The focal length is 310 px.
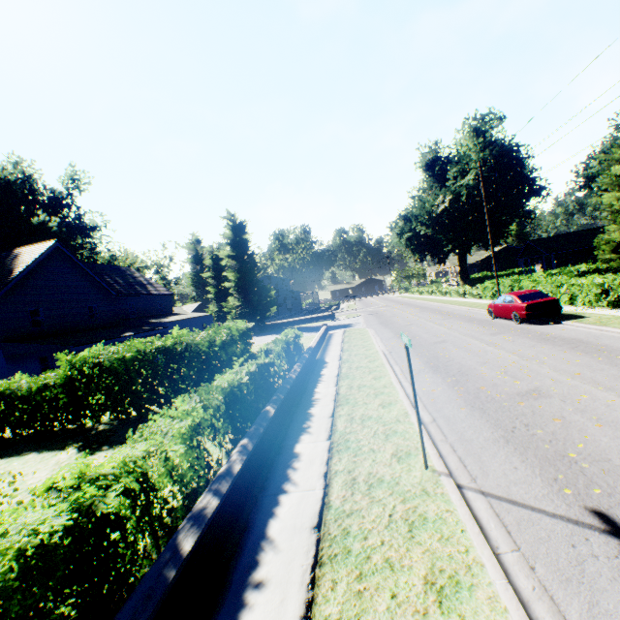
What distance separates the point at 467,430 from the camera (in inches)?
263

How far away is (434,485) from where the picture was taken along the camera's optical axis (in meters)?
4.95

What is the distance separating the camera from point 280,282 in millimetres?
72625

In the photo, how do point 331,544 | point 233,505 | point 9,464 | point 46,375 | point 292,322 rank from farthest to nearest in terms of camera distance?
1. point 292,322
2. point 46,375
3. point 9,464
4. point 233,505
5. point 331,544

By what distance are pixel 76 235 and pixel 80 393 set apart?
1432 inches

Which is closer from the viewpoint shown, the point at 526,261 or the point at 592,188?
the point at 592,188

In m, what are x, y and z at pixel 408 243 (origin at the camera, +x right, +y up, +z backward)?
(15.74, 10.62, -49.62)

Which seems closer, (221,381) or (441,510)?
(441,510)

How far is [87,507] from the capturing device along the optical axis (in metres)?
3.34

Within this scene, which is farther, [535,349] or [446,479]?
[535,349]

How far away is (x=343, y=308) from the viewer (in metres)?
60.1

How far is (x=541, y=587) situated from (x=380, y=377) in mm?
8011

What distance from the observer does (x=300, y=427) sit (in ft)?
26.6

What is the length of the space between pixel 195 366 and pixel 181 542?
766cm

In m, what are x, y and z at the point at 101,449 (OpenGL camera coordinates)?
(-6.23, -4.18, -9.26)

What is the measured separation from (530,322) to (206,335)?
16.8 metres

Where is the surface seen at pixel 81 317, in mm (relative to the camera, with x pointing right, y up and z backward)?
(-19284, -614, -26203)

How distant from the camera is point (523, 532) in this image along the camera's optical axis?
396 centimetres

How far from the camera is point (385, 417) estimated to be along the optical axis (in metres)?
7.83

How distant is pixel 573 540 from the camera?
3.72 m

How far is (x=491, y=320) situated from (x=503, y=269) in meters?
51.0

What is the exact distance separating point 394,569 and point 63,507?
3.68 m

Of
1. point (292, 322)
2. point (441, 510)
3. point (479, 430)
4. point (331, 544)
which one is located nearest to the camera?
point (331, 544)
